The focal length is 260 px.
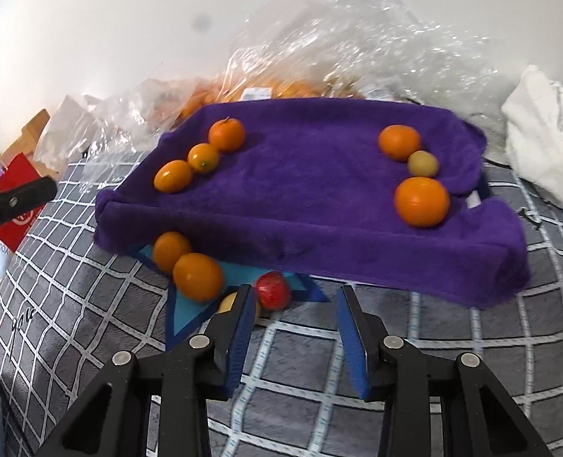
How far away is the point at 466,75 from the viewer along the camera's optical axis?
26.1cm

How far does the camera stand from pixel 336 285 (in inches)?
6.41

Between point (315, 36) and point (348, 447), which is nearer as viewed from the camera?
point (348, 447)

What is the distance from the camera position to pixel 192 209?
9.20 inches

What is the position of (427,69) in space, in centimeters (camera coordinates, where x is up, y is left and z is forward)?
(22.7, -20.4, 28.1)

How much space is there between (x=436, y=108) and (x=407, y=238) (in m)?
0.203

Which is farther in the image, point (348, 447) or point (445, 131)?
point (445, 131)

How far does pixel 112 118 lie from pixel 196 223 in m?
0.343

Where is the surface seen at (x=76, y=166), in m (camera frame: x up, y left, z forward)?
(0.110, 0.377, 0.363)

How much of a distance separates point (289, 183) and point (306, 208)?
36mm

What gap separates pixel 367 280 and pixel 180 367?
0.125 meters

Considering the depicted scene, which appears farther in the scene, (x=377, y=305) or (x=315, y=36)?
(x=315, y=36)

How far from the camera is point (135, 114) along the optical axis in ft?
1.141

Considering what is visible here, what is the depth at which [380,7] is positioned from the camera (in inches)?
10.28

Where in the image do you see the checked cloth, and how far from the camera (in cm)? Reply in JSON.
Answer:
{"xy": [482, 345], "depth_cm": 11.2}

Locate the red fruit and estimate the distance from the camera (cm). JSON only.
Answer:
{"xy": [273, 296], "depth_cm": 15.1}

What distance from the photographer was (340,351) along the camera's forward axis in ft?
0.444

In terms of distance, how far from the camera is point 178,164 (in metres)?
0.244

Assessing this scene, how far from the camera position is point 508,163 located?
0.688 feet
